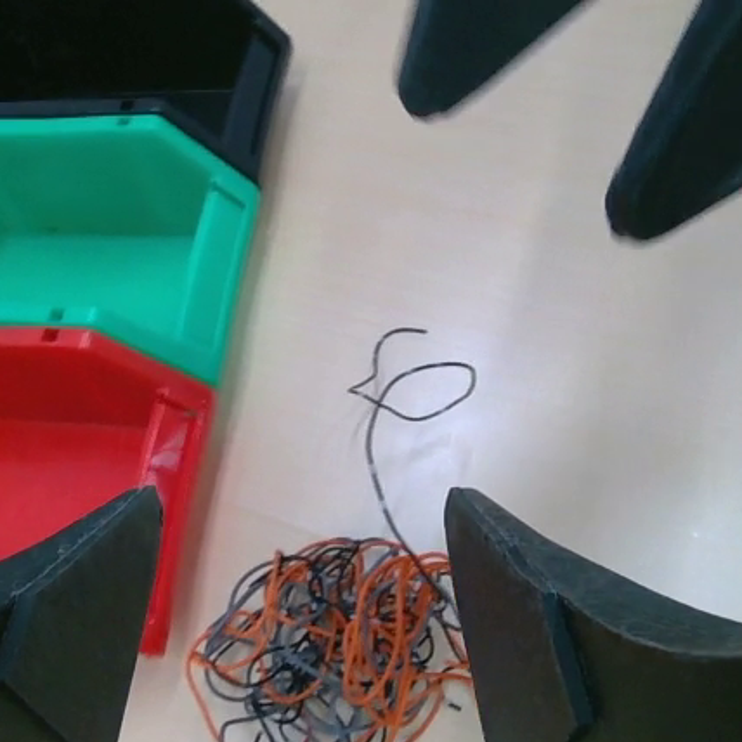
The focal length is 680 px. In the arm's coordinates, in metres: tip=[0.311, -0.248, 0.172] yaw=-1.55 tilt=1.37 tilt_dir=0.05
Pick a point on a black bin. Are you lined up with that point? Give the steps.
Black bin: at (201, 65)
Going straight down, the gripper lands at: (362, 618)
Error right in the image ~ -0.090 m
Error up in the image ~ 0.344 m
Image right, in the arm's axes = (cos(yaw), sin(yaw)) = (cos(-1.55), sin(-1.55)) = (0.021, -1.000)
Image up, in the arm's axes = (-sin(yaw), cos(yaw)) = (1.000, 0.021)
Move = error right * image right + error up * image up = -0.090 * (0.021, -1.000) + 0.344 * (1.000, 0.021) = (0.342, 0.097) m
Goal = tip + move = (0.311, -0.248) + (0.342, 0.097) = (0.653, -0.151) m
Length of the move = sqrt(0.342**2 + 0.097**2) = 0.355 m
Lined up (within 0.02 m)? 0.355 >= 0.02, so no
